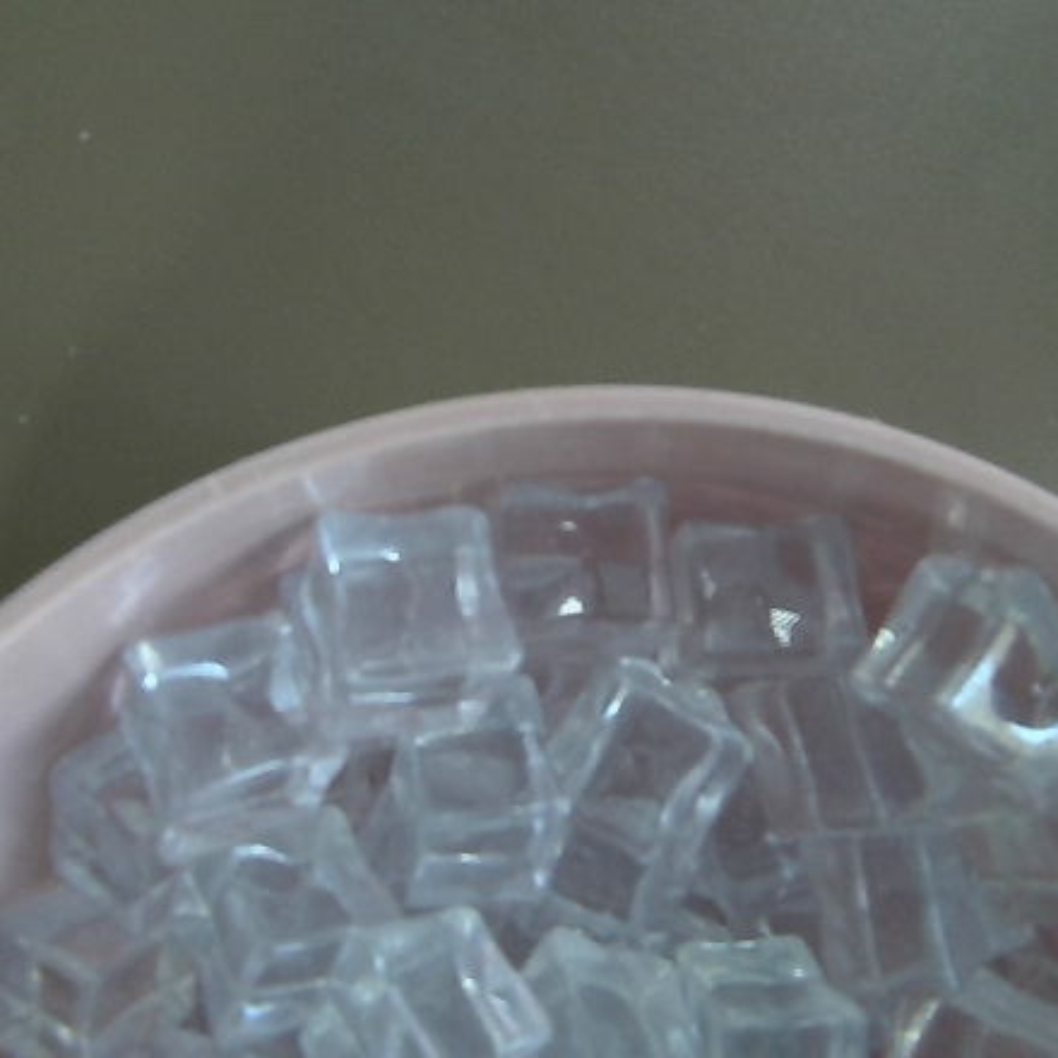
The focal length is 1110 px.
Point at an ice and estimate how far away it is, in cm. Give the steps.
Pixel: (761, 999)
Opposite edges: (686, 997), (845, 997)
Size in pixels = 845 - 686 = 159 px
Actual size ≈ 2.2 cm
Depth = focal length · actual size / size in pixels = 1110 · 2.2 / 159 = 15.4 cm
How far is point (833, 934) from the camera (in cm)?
15.6
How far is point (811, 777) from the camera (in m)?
0.152
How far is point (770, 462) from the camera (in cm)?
13.1
